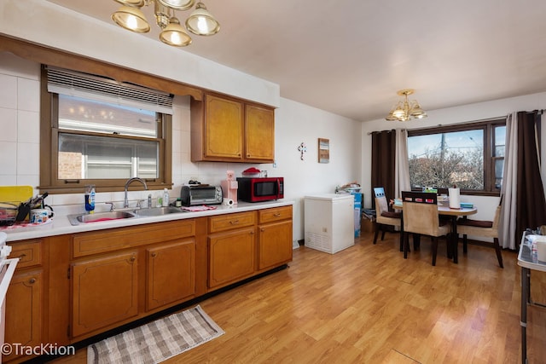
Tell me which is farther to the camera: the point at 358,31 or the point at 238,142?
the point at 238,142

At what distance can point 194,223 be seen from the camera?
229cm

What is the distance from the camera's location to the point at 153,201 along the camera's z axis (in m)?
2.60

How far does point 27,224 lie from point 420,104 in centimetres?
520

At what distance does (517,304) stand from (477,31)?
8.24ft

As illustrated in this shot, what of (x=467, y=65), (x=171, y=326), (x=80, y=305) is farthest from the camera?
(x=467, y=65)

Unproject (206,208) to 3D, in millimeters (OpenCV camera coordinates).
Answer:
(-670, 268, 2508)

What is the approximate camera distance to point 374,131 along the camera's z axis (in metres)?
5.45

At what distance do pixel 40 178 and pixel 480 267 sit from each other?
16.1 ft

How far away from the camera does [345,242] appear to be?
4.04 m

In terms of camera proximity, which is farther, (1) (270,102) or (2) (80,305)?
(1) (270,102)

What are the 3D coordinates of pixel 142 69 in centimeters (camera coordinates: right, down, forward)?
(-116, -100, 220)

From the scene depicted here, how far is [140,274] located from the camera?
6.53 ft

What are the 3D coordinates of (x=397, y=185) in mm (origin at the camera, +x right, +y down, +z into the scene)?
(2530, 69, 5008)

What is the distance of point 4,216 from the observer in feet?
5.47

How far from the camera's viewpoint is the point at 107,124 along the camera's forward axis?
239cm

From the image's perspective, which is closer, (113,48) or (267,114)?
(113,48)

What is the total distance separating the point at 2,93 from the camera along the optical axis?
1854mm

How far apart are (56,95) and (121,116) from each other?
0.50m

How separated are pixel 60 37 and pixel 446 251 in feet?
17.1

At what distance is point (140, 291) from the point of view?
6.55ft

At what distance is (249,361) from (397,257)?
2789 millimetres

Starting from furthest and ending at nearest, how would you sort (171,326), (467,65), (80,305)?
1. (467,65)
2. (171,326)
3. (80,305)
